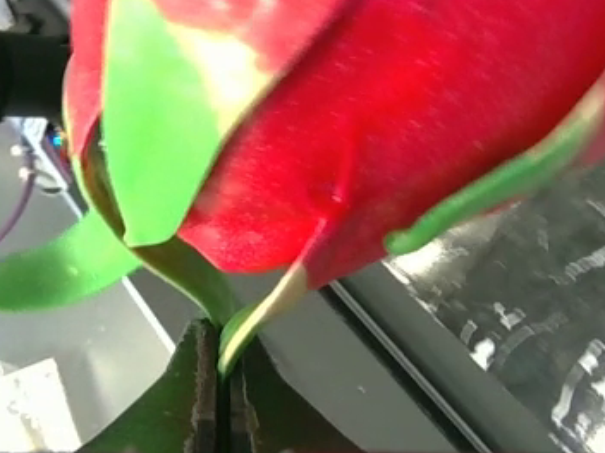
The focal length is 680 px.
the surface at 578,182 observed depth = 29.7 cm
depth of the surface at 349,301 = 37.6 cm
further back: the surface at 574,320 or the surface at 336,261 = the surface at 574,320
